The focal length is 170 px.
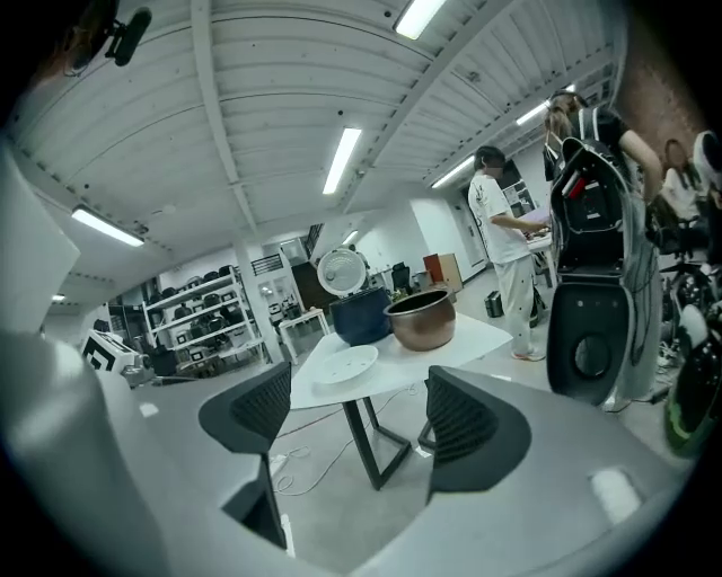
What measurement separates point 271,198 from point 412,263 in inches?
134.16

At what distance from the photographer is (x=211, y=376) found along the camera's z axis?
7.982 ft

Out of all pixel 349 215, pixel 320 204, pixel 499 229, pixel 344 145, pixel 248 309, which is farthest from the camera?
pixel 349 215

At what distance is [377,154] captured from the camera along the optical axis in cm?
221.3

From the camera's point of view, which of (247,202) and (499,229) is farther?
(247,202)

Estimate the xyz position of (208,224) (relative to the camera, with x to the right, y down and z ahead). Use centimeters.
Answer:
(-268.2, -106.5, 241.7)

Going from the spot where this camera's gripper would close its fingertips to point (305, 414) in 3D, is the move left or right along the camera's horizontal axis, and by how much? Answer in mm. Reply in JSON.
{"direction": "left", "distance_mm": 480}

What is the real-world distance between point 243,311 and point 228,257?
2.257m

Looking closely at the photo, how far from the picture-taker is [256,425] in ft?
0.190

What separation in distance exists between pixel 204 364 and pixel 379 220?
17.134 feet

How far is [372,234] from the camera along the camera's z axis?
5.205 meters

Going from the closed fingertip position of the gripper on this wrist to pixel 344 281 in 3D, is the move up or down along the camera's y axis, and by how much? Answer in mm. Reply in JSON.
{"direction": "up", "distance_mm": 67}

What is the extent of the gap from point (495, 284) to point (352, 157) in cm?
355.5

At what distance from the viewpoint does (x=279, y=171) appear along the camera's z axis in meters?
2.070

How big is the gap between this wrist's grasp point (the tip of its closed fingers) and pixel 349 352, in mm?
529

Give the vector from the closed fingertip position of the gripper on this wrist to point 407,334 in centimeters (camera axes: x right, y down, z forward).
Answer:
(15.8, 9.7, 37.8)

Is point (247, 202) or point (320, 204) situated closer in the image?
point (247, 202)

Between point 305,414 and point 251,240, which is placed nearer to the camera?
point 305,414

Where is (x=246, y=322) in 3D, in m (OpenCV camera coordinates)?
(-1.867, 0.664, 2.566)

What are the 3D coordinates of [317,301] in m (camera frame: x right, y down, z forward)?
(-1.447, 0.652, 6.165)

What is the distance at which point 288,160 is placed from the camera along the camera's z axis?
1.928 metres

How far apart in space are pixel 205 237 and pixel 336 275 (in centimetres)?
353.2

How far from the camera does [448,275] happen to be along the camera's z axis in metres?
3.456

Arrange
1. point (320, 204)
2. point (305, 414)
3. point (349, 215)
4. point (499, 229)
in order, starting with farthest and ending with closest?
point (349, 215) > point (320, 204) > point (305, 414) > point (499, 229)

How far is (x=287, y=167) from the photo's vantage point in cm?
204.9

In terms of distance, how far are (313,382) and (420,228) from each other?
377.9 cm

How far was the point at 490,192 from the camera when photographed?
0.862 metres
